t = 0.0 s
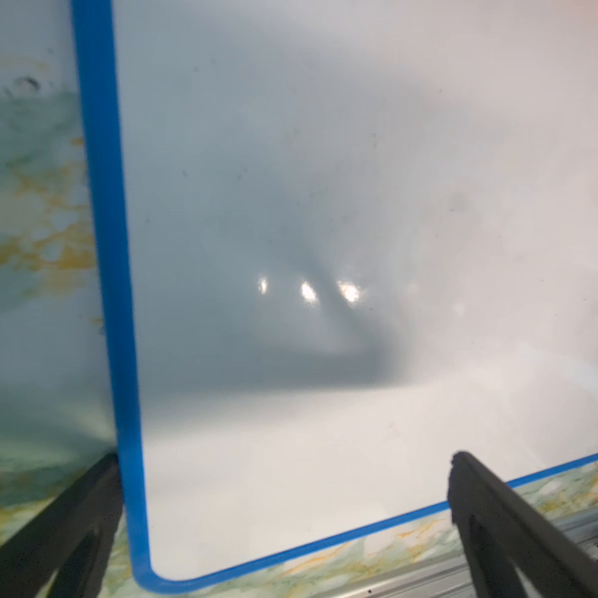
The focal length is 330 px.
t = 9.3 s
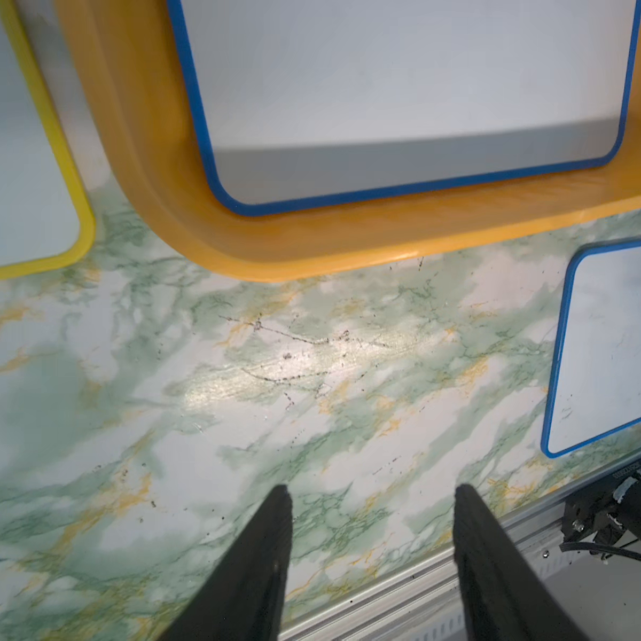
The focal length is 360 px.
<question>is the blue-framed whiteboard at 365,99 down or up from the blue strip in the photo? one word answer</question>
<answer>up</answer>
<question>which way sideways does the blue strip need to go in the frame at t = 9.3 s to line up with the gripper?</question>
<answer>right</answer>
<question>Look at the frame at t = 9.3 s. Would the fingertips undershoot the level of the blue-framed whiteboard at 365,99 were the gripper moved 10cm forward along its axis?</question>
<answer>yes</answer>
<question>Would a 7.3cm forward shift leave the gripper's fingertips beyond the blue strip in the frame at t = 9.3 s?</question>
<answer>no</answer>
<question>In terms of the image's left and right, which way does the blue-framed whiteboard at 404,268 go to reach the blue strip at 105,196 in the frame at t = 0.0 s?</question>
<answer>left</answer>
